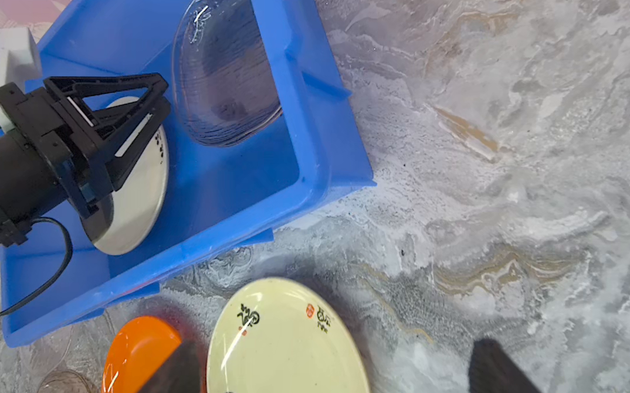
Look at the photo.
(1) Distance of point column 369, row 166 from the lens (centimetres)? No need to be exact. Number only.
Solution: 29
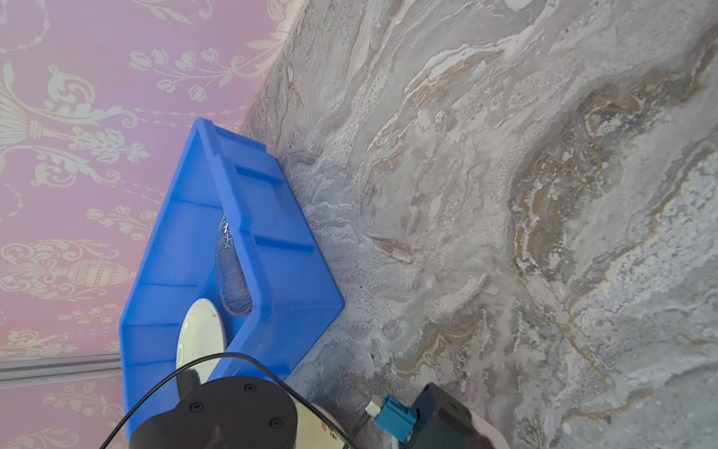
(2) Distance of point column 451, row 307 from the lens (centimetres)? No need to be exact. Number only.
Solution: 27
